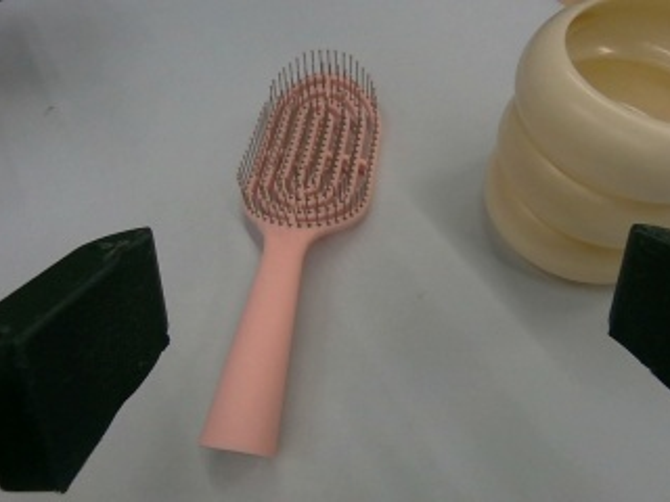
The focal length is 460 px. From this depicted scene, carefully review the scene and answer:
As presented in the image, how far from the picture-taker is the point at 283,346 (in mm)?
197

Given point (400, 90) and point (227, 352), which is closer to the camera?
point (227, 352)

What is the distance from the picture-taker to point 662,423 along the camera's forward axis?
0.622 ft

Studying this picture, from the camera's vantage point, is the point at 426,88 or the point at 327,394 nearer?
the point at 327,394

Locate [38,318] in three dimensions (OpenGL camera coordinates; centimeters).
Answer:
(-3.9, -0.9, -6.1)

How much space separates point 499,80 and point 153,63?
24.7 centimetres

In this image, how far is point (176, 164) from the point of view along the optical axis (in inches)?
11.16

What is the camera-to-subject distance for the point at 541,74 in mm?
171

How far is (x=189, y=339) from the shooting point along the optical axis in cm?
22.4

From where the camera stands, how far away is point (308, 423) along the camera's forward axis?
0.20m

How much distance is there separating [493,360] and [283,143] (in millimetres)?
170

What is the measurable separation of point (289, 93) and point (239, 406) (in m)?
0.20

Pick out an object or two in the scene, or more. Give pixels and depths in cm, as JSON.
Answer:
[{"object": "cup", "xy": [635, 126], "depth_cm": 14.8}, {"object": "brush", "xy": [304, 210], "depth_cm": 23.9}]

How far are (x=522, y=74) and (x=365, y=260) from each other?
0.11 m

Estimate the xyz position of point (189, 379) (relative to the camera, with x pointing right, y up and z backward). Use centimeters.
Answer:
(-6.7, -6.0, -21.4)

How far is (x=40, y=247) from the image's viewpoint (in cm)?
25.7

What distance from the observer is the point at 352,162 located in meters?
0.26

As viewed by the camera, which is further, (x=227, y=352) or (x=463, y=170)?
(x=463, y=170)
